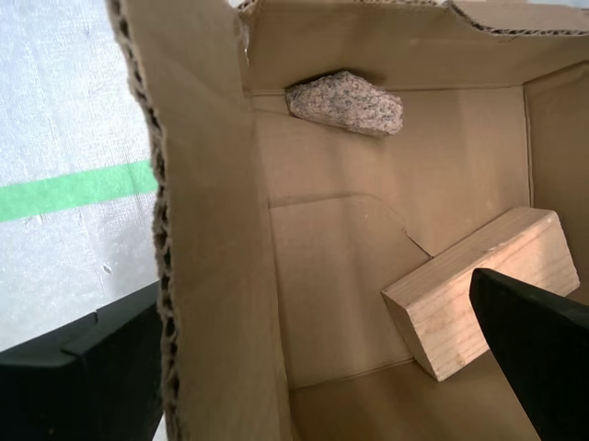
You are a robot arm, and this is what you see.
- To reach the pinkish rough rock, which way would the pale tan wooden block seen at (522, 245) need to slide across the image, right or left?
- Left
- Is the pinkish rough rock narrow enough for the jaws at an opening of 4.4 cm?
- Yes
- Is the pinkish rough rock located up or down from the pale tan wooden block seen at (522, 245), as seen in the picture?
- Up
